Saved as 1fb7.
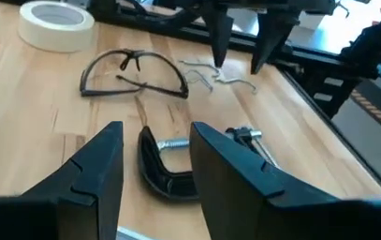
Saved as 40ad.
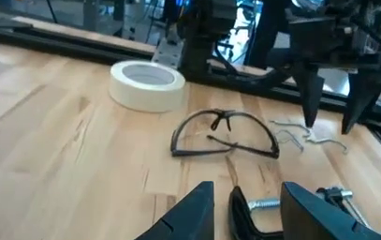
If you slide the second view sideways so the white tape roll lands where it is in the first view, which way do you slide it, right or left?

left

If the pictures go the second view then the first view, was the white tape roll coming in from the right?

yes

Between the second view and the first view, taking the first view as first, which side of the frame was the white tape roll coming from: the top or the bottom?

the top

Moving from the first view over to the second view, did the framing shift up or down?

up

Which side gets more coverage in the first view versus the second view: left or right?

right

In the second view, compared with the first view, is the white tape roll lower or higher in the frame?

lower

